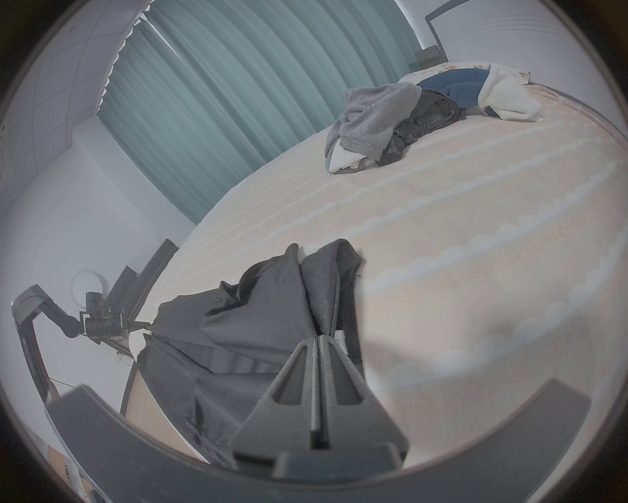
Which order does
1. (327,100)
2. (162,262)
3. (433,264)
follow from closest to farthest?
(433,264) → (327,100) → (162,262)

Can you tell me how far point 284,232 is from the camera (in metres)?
0.288

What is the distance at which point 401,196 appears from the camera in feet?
0.626

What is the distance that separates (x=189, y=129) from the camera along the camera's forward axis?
1.218 meters

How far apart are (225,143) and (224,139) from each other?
33mm

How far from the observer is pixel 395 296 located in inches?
4.86

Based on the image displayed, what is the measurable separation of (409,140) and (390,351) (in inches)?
13.47

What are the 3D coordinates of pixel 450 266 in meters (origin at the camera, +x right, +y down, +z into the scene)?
(0.108, 0.012, 0.111)

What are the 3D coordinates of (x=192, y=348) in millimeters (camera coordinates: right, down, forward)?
(-187, 149, 205)

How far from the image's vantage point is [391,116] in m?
0.227

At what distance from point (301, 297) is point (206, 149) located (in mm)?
1978

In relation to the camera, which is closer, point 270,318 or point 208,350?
point 270,318

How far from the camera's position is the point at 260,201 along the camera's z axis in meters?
0.513

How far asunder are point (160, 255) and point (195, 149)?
144.0cm

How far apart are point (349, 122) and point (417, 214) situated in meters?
0.200

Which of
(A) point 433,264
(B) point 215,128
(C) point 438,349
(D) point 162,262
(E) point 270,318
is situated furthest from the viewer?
(D) point 162,262

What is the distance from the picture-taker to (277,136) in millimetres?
1265

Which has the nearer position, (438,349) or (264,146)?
(438,349)

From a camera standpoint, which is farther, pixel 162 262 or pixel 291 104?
pixel 162 262

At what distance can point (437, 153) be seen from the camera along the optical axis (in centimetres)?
20.4

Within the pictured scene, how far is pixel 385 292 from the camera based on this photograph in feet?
0.428

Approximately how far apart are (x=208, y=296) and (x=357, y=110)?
433mm

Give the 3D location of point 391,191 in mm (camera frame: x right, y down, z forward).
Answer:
(103, -80, 206)
